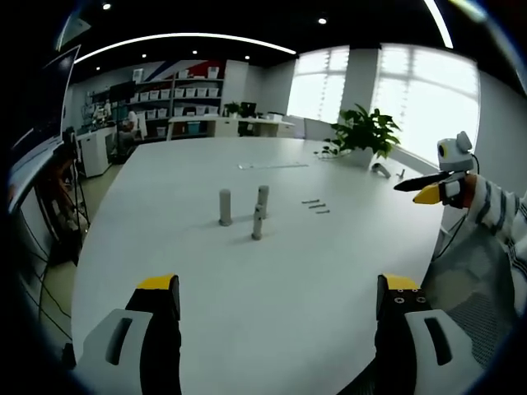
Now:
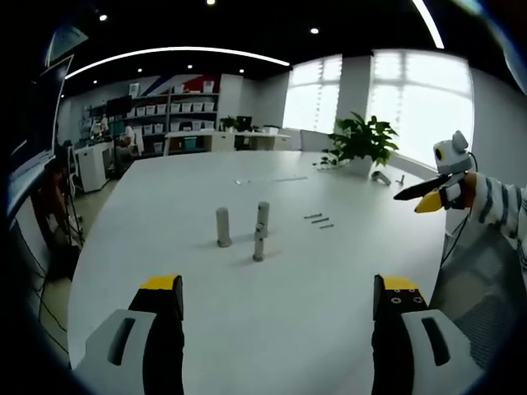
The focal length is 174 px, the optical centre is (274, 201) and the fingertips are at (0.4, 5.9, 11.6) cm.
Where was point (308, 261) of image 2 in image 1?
[304, 242]
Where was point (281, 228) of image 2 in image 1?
[279, 211]
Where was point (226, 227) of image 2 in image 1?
[228, 208]
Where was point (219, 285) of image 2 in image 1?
[219, 261]
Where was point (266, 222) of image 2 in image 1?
[265, 204]
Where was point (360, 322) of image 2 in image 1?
[355, 311]
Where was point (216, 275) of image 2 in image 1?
[217, 252]
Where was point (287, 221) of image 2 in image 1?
[286, 205]
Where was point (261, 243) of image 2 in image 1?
[260, 222]
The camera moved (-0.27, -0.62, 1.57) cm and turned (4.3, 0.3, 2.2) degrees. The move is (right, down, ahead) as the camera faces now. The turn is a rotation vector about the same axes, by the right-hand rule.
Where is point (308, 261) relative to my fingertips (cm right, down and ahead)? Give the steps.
Same point in image 1: (304, 242)
Lens distortion: small
Corrected for the turn = (304, 242) rotated by (-4.3, -0.3, -2.2) degrees = (306, 255)
Shift in y = 255 − 261 = -6 px, too small to triangulate
Depth by eye ≈ 27.1 cm
Right of the camera ≈ 5.5 cm
Down from the camera ≈ 9.9 cm
From the fingertips = (right, down, depth) − fingertips = (5.5, 9.9, 27.1) − (0.4, 5.9, 11.6) = (5.1, 4.0, 15.5) cm
Would the fingertips close on that exact spot? no
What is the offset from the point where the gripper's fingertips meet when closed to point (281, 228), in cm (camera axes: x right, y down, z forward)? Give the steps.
Same point in image 1: (279, 211)
Lens distortion: small
Corrected for the turn = (279, 211) rotated by (-4.3, -0.3, -2.2) degrees = (279, 224)
Shift in y = 224 − 228 = -4 px, too small to triangulate
Depth by eye ≈ 35.2 cm
Right of the camera ≈ 1.3 cm
Down from the camera ≈ 5.6 cm
From the fingertips = (right, down, depth) − fingertips = (1.3, 5.6, 35.2) − (0.4, 5.9, 11.6) = (0.9, -0.3, 23.6) cm
Would the fingertips close on that exact spot? no
